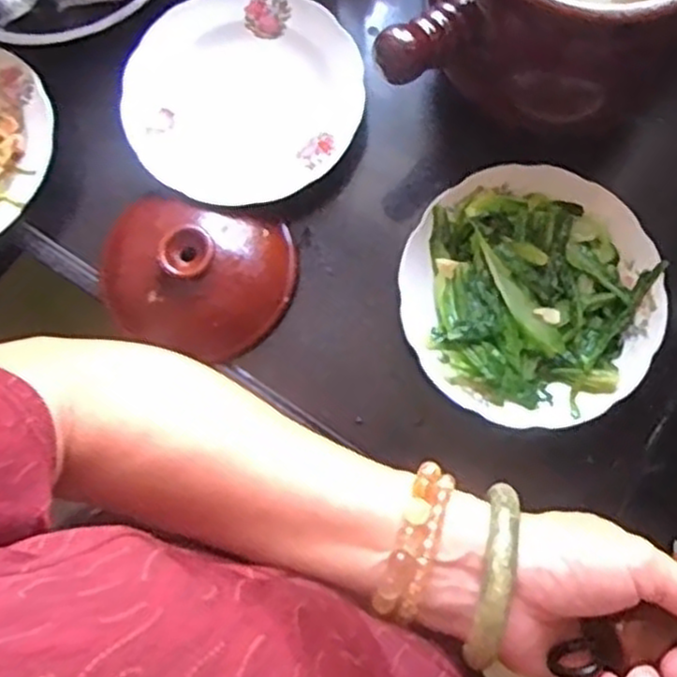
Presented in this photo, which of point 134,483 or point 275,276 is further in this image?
point 275,276

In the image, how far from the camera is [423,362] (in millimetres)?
571

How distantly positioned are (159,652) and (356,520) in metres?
0.165

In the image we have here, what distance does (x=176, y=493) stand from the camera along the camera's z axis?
0.370 metres

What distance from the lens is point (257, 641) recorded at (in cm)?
22.1

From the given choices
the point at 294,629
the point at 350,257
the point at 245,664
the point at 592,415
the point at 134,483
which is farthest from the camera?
the point at 350,257

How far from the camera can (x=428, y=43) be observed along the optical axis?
46.2 centimetres

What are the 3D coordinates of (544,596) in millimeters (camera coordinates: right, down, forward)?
(91, 111, 345)

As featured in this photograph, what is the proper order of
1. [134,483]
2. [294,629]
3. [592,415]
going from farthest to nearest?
[592,415] → [134,483] → [294,629]

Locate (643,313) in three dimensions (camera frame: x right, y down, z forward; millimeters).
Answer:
(237, -20, 567)

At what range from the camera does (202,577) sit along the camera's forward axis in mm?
233

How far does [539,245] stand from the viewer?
1.887ft

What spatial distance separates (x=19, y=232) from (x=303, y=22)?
0.292 m

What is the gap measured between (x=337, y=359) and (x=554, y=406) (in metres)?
0.175

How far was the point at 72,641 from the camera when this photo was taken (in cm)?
19.9

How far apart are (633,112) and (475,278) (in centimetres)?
19.1

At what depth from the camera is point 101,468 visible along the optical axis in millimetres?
366

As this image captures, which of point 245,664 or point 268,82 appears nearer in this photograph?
point 245,664

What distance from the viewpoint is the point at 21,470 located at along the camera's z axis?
1.023 ft

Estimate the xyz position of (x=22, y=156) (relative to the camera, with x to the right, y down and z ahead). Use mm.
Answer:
(-263, -154, 640)

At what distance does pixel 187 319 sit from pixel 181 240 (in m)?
0.062

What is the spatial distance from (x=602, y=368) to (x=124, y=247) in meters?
0.387

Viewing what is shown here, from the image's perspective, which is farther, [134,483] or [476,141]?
[476,141]
